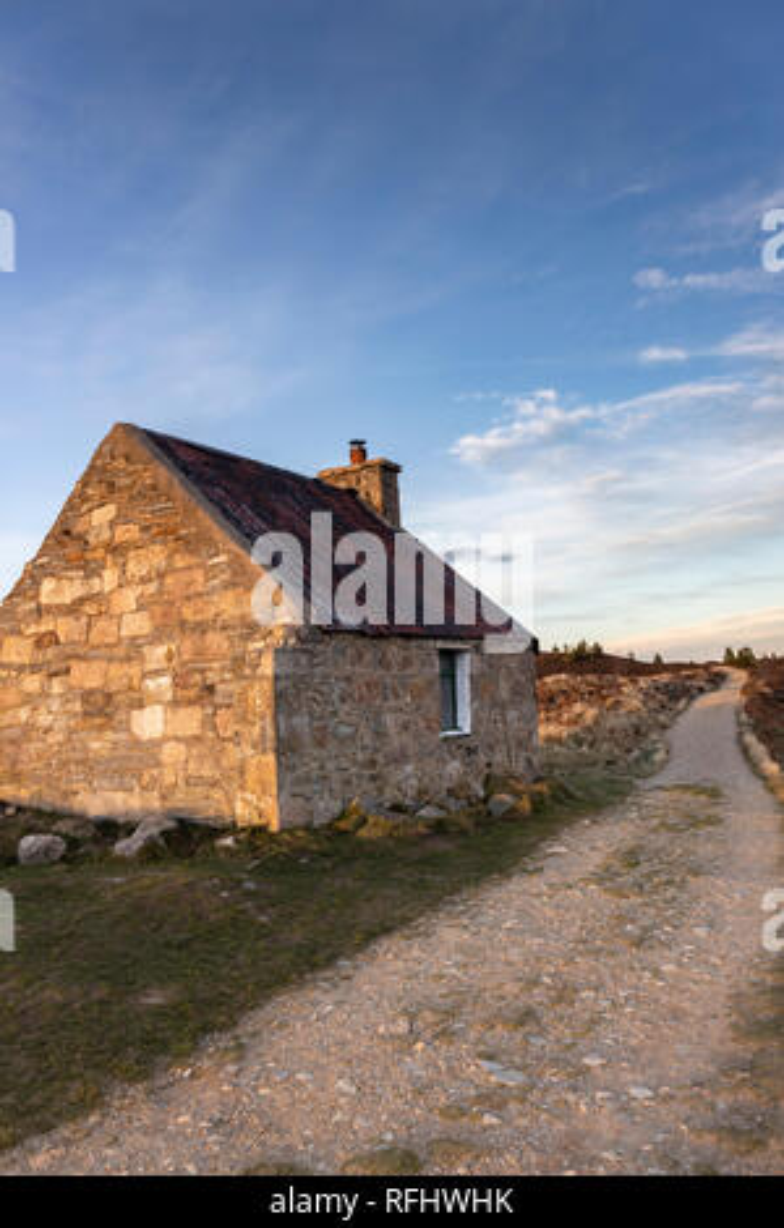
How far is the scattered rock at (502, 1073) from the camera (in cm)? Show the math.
Edge pixels: (480, 1064), (526, 1081)
Real span ≈ 27.4 cm
Span in the image = √((526 − 480)² + (1081 − 1064)²) = 49 px
Focal length ≈ 810 px
Depth = focal length × real span / span in the image = 810 × 27.4 / 49 = 452.9 cm
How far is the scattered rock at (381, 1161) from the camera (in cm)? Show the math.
Edge pixels: (342, 1164), (421, 1162)
Real span ≈ 36.2 cm
Span in the image = √((421 − 342)² + (1164 − 1162)²) = 79 px
Depth = focal length × real span / span in the image = 810 × 36.2 / 79 = 371.2 cm
